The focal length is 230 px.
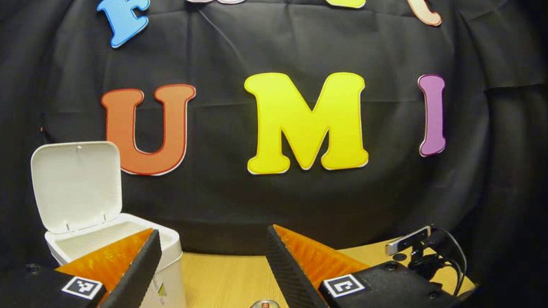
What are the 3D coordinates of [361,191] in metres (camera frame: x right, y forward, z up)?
(0.270, 0.659, -0.129)

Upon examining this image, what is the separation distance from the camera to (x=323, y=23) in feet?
2.04

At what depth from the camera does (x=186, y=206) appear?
0.62 meters

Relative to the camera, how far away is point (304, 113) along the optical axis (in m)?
0.62

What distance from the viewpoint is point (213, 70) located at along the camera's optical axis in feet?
1.98

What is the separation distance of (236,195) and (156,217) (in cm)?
26.8

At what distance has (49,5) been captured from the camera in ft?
1.21

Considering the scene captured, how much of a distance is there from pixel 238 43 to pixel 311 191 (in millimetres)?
536

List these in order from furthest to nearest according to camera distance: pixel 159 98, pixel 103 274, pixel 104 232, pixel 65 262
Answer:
pixel 159 98 > pixel 104 232 > pixel 65 262 > pixel 103 274

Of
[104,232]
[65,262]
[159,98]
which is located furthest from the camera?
[159,98]

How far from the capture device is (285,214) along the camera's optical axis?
0.65m

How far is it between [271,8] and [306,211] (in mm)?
726

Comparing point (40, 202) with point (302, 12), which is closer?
point (40, 202)

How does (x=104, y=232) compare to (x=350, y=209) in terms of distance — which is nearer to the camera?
(x=104, y=232)

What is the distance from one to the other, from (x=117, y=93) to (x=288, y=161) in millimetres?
583

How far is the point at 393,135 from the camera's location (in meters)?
0.64

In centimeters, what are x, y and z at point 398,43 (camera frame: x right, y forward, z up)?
(44.8, 60.7, 39.1)

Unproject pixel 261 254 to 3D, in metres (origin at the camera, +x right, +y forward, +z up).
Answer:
(-0.025, 0.694, -0.376)

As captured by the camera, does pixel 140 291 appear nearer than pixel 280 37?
Yes

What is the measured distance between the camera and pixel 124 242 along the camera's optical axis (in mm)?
105

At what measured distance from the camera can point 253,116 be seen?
616mm

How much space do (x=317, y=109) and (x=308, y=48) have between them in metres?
0.22

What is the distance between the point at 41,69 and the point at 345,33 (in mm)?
1095
